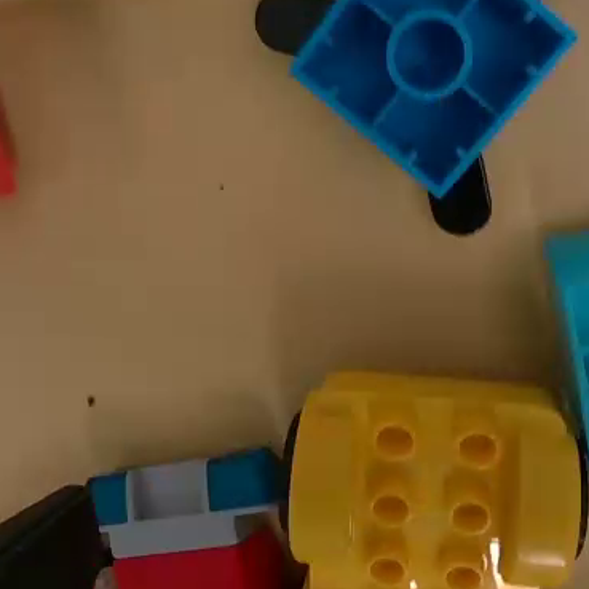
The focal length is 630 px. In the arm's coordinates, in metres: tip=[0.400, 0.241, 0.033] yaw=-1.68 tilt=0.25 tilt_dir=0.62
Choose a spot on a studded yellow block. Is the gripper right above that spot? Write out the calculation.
Studded yellow block: at (438, 509)
Where the gripper would land: (391, 431)
Gap right in the picture ≈ 0.010 m
Gap up in the picture ≈ -0.015 m
Picture right, in the arm's axes = (cos(yaw), sin(yaw)) = (cos(-1.68), sin(-1.68)) = (-0.109, -0.994)
Picture up, in the arm's axes = (-sin(yaw), cos(yaw)) = (0.994, -0.109)
Move = gap right × picture right + gap up × picture up = 0.010 × (-0.109, -0.994) + (-0.015) × (0.994, -0.109) = (-0.016, -0.008) m
Target = tip + move = (0.400, 0.241) + (-0.016, -0.008) = (0.384, 0.233) m
Distance to move = √((-0.016)² + (-0.008)²) = 0.018 m
Lined up (within 0.02 m)? 0.018 < 0.02, so yes
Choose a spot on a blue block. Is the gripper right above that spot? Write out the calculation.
Blue block: at (434, 45)
Where the gripper would land: (391, 431)
Gap right in the picture ≈ 0.007 m
Gap up in the picture ≈ 0.070 m
Picture right, in the arm's axes = (cos(yaw), sin(yaw)) = (cos(-1.68), sin(-1.68)) = (-0.109, -0.994)
Picture up, in the arm's axes = (-sin(yaw), cos(yaw)) = (0.994, -0.109)
Move = gap right × picture right + gap up × picture up = 0.007 × (-0.109, -0.994) + 0.070 × (0.994, -0.109) = (0.069, -0.015) m
Target = tip + move = (0.400, 0.241) + (0.069, -0.015) = (0.469, 0.226) m
Distance to move = √(0.069² + (-0.015)²) = 0.071 m
Lined up (within 0.02 m)? 0.071 ≥ 0.02, so no
